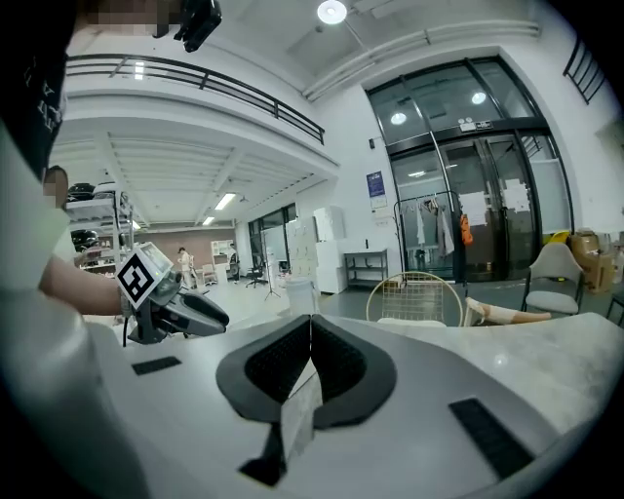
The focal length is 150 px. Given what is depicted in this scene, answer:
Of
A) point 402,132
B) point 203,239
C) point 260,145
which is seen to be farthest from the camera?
point 203,239

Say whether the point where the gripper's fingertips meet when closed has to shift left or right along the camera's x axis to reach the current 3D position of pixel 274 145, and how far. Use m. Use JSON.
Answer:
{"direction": "left", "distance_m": 0.512}

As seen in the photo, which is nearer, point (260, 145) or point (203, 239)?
point (260, 145)

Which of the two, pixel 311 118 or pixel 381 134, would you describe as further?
pixel 311 118

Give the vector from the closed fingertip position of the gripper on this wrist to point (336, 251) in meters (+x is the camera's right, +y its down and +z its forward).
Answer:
(0.423, 0.077, 2.455)

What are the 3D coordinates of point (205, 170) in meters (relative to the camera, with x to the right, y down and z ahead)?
(-1.991, -1.376, 2.191)

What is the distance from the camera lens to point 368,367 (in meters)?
0.068

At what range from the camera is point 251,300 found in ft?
11.025

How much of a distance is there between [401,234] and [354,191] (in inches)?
46.84

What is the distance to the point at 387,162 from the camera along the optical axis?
2.267 metres

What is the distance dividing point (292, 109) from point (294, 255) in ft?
10.239

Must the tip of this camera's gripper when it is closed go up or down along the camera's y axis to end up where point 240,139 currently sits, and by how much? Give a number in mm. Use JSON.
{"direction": "up", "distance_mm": 1304}

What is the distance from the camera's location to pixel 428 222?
209.9 centimetres

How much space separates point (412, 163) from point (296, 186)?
268.4 cm

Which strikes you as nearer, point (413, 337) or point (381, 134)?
point (413, 337)

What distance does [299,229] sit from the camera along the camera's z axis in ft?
10.523

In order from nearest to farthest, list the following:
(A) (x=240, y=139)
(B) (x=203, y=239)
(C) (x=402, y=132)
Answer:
(A) (x=240, y=139) → (C) (x=402, y=132) → (B) (x=203, y=239)

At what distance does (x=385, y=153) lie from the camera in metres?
2.300

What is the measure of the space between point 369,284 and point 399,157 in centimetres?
245.7

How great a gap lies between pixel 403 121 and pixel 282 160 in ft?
8.291

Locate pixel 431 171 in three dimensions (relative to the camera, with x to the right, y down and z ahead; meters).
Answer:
(2.067, -1.287, 2.008)

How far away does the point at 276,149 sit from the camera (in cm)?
176.7

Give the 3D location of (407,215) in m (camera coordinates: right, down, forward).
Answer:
(1.681, -0.514, 2.358)

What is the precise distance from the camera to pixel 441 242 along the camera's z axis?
5.422 feet

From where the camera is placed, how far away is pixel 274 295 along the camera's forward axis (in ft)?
11.729

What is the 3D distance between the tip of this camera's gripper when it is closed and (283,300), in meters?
3.366

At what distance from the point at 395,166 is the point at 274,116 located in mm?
2361
